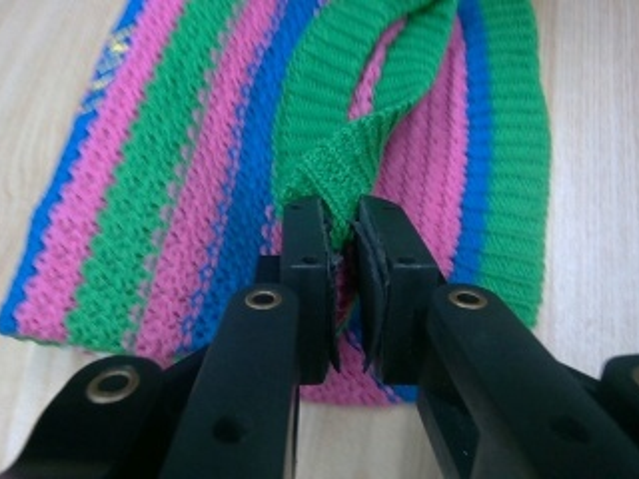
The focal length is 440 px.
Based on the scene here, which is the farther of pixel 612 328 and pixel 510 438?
pixel 612 328

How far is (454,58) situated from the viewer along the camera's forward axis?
5.80 inches

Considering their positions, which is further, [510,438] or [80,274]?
[80,274]

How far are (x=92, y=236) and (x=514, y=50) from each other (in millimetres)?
143

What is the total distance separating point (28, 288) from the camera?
0.322 ft

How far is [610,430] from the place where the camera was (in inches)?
1.95

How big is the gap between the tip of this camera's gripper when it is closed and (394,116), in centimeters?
3.7

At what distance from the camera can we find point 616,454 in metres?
0.047

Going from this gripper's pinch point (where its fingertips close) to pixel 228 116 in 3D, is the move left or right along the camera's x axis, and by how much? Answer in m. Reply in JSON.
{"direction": "left", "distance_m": 0.033}

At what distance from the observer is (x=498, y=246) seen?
12.4 cm

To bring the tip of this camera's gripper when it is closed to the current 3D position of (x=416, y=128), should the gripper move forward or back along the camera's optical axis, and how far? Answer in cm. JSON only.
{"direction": "forward", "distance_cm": 2.2}

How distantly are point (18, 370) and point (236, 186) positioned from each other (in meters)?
0.095

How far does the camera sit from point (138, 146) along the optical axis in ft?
0.368

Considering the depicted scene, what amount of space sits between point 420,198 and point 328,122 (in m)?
0.035

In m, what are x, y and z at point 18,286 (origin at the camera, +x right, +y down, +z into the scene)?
(-0.070, 0.011, 0.099)

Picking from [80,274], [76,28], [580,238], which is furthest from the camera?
[76,28]

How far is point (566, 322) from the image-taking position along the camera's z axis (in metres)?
0.115

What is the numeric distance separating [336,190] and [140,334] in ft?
0.186

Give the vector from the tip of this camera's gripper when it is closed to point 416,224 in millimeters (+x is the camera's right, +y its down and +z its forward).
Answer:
(21, -6, 12)

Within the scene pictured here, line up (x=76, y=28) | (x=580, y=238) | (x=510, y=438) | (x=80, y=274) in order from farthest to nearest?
(x=76, y=28) > (x=580, y=238) > (x=80, y=274) > (x=510, y=438)

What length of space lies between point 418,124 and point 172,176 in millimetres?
75

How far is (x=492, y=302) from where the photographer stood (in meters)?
0.072

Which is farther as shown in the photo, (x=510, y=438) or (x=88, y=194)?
(x=88, y=194)

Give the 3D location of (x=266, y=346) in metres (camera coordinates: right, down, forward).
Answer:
(-0.008, 0.015, 0.063)

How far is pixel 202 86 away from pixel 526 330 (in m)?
0.105

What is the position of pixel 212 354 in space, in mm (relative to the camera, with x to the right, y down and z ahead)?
(-15, 16, 61)

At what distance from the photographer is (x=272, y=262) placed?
9.5 centimetres
